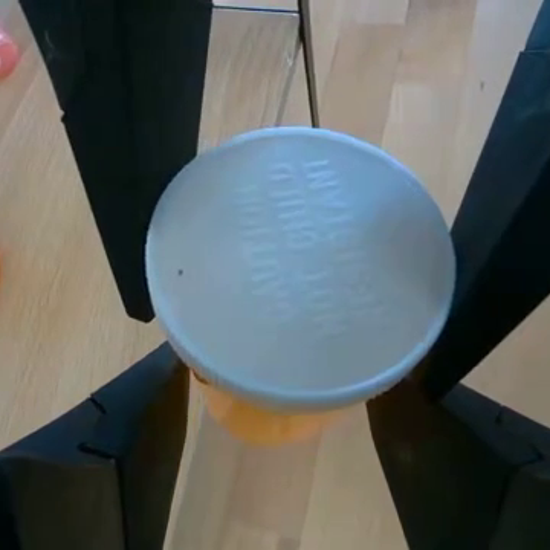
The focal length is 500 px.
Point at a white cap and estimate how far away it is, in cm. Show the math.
Pixel: (301, 268)
Edges: (171, 343), (428, 195)
Span in the image = sqrt((428 - 171)^2 + (343 - 195)^2) = 297 px
True span ≈ 4.5 cm
Distance = focal length * true span / span in the image = 500 * 4.5 / 297 = 7.6 cm
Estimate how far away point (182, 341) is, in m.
0.069
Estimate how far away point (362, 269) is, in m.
0.073
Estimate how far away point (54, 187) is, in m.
0.231
